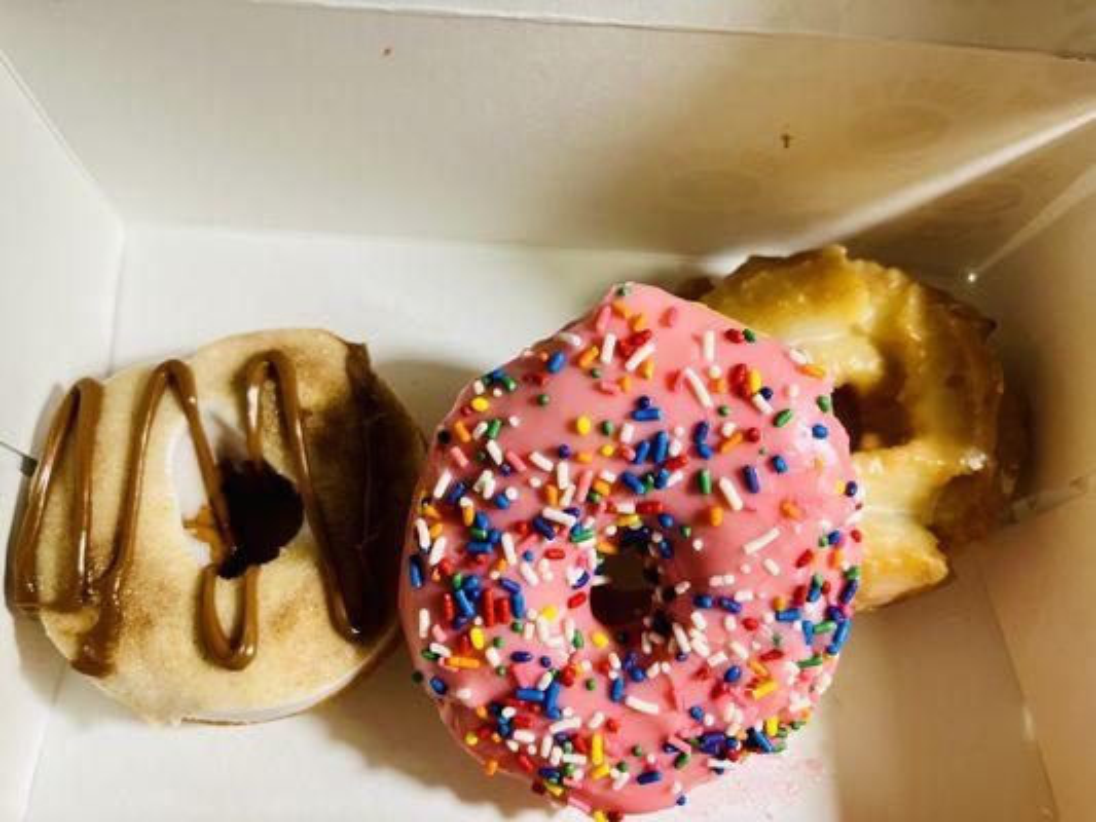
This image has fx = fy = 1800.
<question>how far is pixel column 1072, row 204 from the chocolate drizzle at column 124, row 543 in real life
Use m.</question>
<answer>0.212 m</answer>
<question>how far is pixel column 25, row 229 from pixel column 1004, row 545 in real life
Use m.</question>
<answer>0.219 m</answer>
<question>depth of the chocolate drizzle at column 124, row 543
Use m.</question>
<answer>0.351 m</answer>
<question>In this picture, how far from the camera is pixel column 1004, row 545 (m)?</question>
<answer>0.396 m</answer>
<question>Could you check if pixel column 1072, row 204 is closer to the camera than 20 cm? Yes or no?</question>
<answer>no</answer>
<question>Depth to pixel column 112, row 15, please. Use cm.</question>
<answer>35.3 cm</answer>
